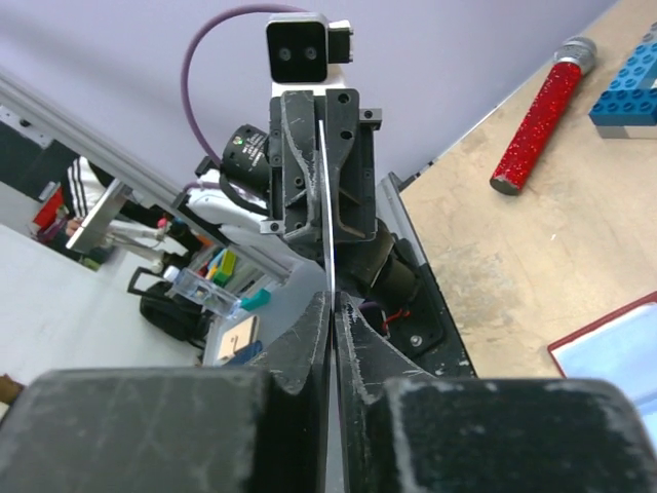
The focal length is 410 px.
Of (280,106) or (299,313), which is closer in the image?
(280,106)

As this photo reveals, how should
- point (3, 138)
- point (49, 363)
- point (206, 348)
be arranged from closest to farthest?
1. point (206, 348)
2. point (3, 138)
3. point (49, 363)

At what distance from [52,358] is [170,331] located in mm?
727

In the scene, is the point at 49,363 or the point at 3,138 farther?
the point at 49,363

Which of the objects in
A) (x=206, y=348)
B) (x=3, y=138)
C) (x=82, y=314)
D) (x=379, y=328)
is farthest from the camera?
(x=82, y=314)

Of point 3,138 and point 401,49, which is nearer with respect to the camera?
point 401,49

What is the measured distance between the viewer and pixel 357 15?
588 mm

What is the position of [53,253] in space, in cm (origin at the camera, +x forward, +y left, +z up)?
(262.9, 186.2, -0.3)

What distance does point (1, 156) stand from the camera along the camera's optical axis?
105.3 centimetres

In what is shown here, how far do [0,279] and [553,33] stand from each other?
2908mm

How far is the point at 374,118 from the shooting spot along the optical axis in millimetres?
281

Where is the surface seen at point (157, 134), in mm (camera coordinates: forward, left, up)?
(658, 294, 195)

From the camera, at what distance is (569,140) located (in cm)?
49.2

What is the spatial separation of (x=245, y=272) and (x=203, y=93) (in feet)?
2.033

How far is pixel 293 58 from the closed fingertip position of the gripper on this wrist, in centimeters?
20.4

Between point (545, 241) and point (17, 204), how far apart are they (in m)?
3.234

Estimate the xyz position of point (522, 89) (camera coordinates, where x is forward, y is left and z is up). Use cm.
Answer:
(62.1, -28.8, 25.3)

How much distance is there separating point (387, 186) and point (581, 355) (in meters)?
0.476

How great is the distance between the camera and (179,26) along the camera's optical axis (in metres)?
0.561

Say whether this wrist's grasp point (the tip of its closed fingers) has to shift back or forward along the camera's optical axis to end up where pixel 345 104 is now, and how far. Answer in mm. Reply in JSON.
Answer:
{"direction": "forward", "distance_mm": 109}

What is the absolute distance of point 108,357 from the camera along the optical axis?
2.510 m

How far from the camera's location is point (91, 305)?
261.6cm

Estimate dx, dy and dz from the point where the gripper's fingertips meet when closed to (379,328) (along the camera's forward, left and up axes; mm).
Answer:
(399, -59, -84)

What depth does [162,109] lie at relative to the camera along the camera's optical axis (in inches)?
24.94

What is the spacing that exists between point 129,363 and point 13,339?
24.92 inches

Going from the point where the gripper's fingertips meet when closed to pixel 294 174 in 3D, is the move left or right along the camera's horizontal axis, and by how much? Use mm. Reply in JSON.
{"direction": "left", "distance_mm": 26}

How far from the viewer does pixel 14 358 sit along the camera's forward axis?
7.130ft
